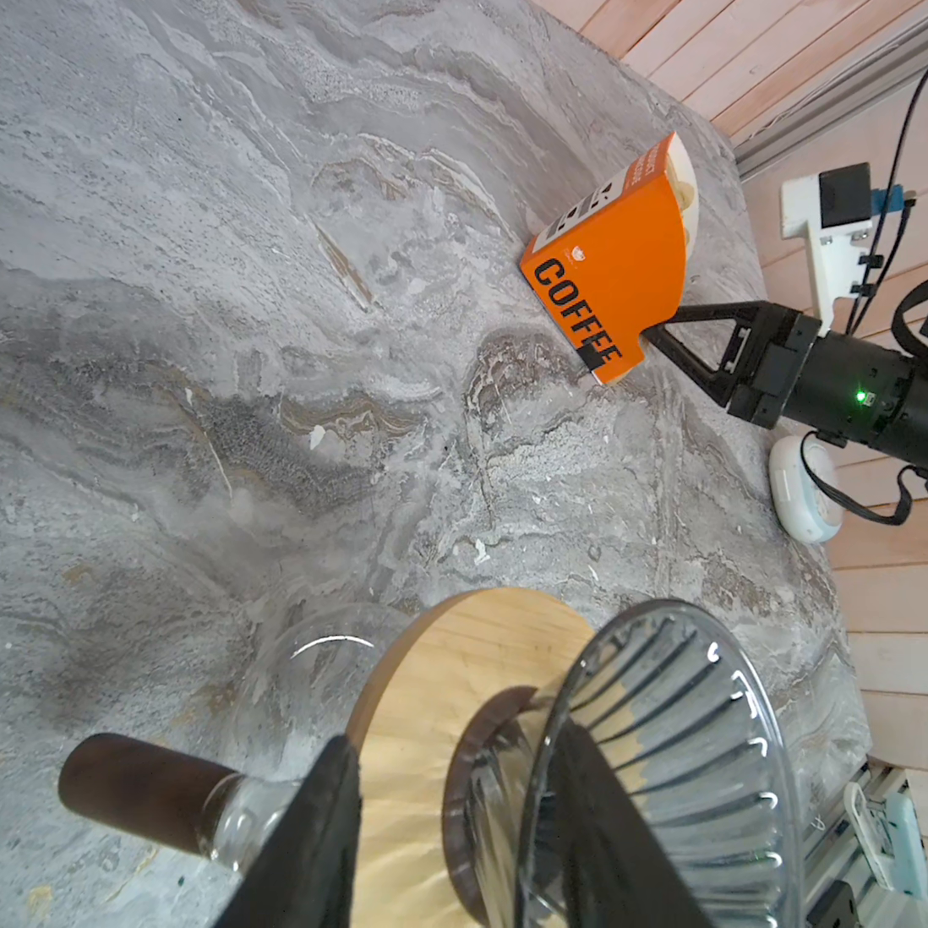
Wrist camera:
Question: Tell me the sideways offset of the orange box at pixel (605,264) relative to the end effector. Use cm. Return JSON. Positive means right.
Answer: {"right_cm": 10.4}

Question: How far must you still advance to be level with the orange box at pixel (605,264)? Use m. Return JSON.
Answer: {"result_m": 0.327}

